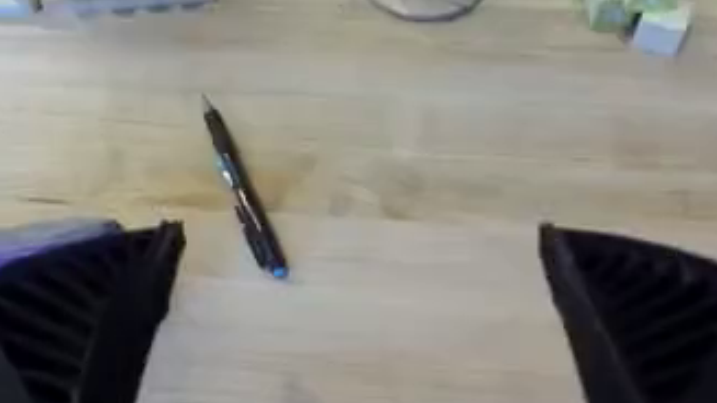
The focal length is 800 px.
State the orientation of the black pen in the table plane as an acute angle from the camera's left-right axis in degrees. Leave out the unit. 66
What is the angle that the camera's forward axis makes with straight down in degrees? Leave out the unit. 29
